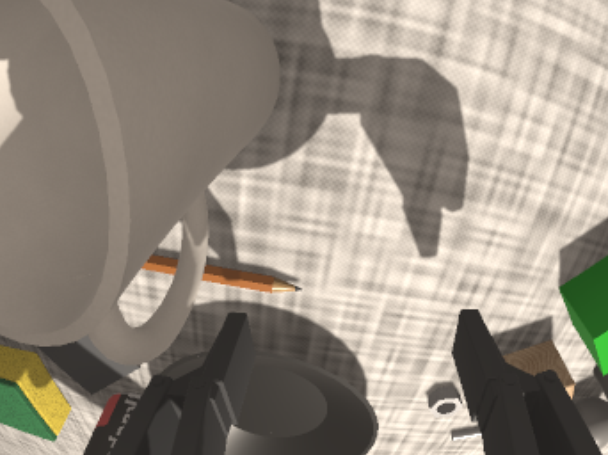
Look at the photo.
Where's the plate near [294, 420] relative to you, gripper frame, all three ways?
Answer: left by 1.4 inches, down by 4.3 inches, forward by 1.6 inches
Distance, please: fingertips to the mug.
Answer: 5.1 inches
Along the approach vector, what's the offset from the TCP to the pencil near [224, 276]?
Answer: 1.2 inches
How far in front of the tool tip does the nut near [443, 397] sit along the tool axis, ignoring sideways offset?
Answer: 1.4 inches
In this image, is pixel [230, 224] less than 2 inches from the tips of the fingers?
Answer: no
Measure the gap from the fingertips to pixel [368, 297].
Answer: 1.6 inches
Quick one: lateral offset from the jaws to the nut near [443, 397]?
Answer: right by 2.3 inches
